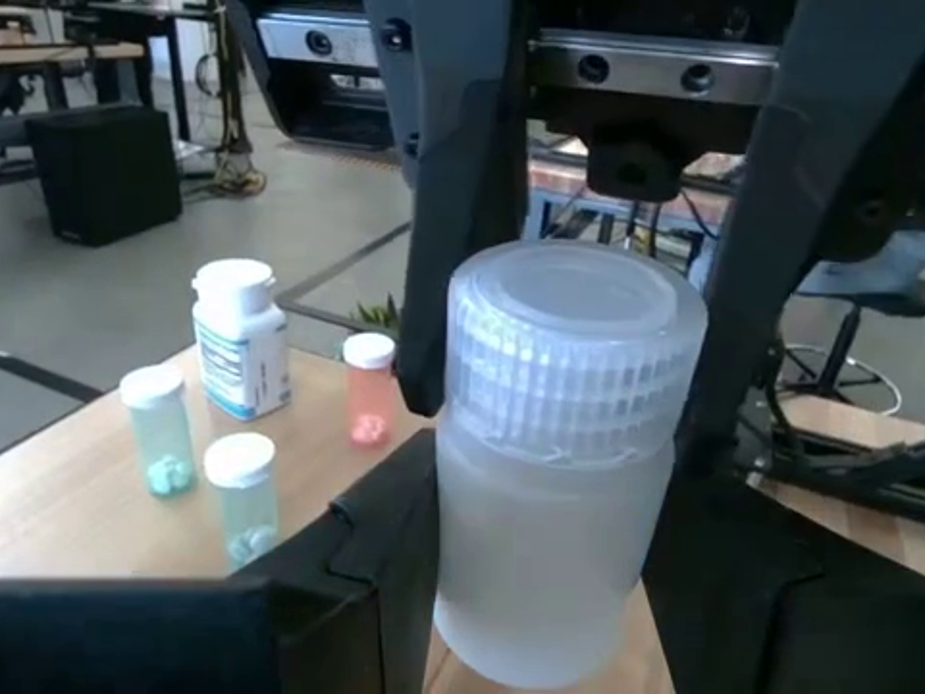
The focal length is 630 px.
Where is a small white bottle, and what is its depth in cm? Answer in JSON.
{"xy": [239, 455], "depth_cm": 24.7}
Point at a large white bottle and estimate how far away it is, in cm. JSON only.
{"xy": [577, 320], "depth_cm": 7.5}
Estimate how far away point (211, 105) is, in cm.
399.8
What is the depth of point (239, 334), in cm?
33.8
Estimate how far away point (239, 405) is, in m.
0.358
